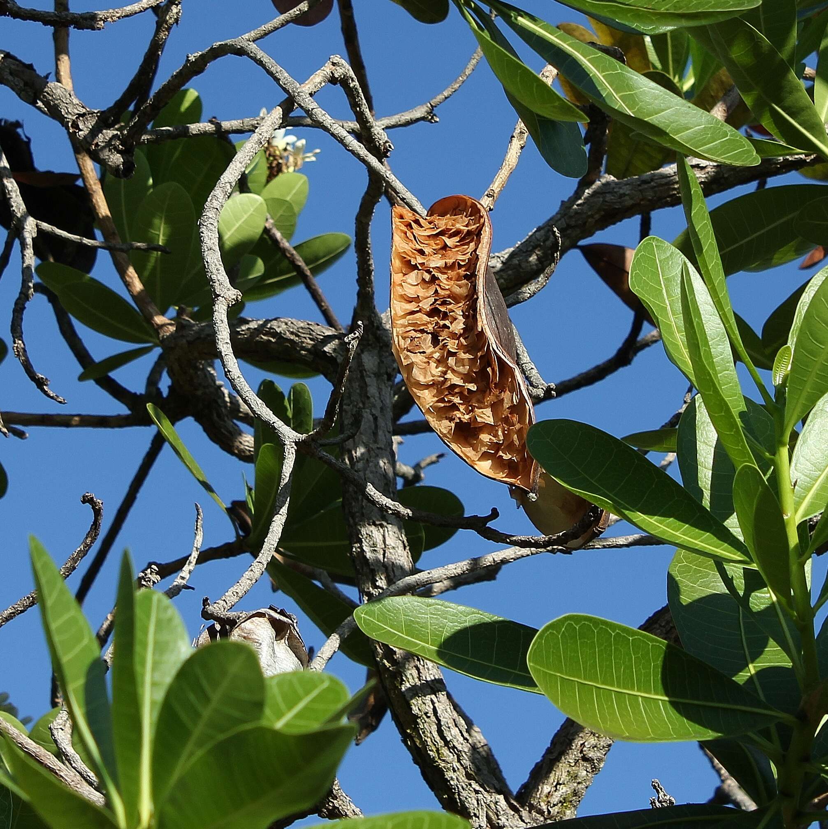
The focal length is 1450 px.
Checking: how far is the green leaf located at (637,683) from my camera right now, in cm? Approx. 59 cm.
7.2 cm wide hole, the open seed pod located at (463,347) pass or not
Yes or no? Yes.
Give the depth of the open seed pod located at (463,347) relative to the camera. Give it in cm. Approx. 66 cm.
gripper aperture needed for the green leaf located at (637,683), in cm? Approx. 4 cm.
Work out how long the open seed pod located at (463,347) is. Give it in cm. Approx. 16 cm.
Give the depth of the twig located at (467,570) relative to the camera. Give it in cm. Approx. 73 cm.
